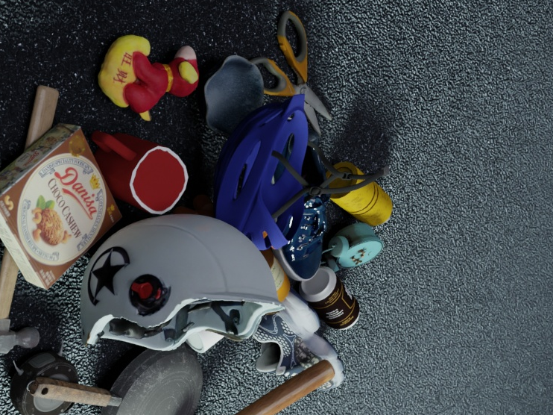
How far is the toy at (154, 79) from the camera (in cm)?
87.2
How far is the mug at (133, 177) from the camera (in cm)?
86.7
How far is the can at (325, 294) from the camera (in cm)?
123.5
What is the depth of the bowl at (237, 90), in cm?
95.6
